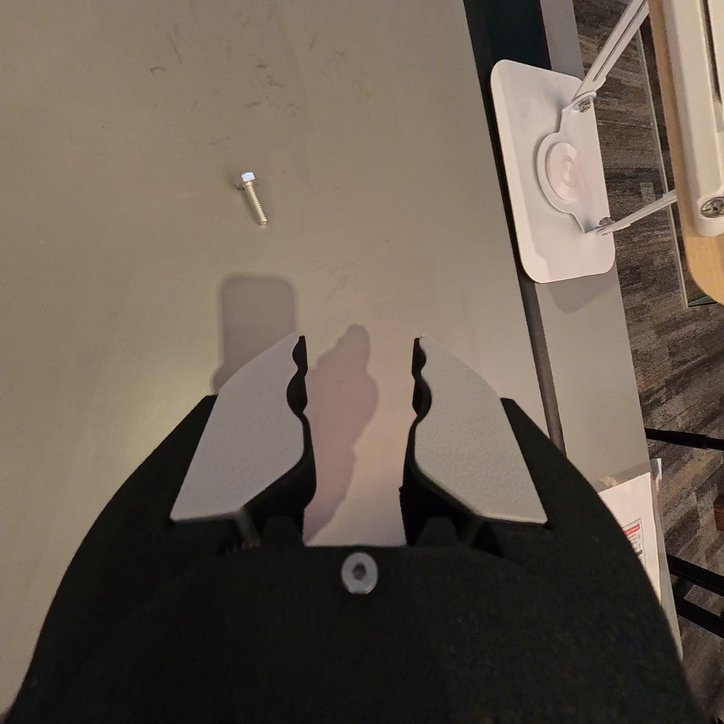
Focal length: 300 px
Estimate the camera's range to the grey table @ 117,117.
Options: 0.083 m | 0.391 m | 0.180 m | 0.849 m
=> 0.180 m
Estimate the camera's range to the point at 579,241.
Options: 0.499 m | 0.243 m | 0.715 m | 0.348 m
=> 0.348 m
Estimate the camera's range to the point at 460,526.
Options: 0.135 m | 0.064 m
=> 0.064 m
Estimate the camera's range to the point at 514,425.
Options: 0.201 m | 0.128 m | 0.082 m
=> 0.082 m
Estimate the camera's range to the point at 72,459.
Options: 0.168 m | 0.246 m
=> 0.168 m
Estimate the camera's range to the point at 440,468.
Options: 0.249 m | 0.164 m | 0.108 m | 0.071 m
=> 0.071 m
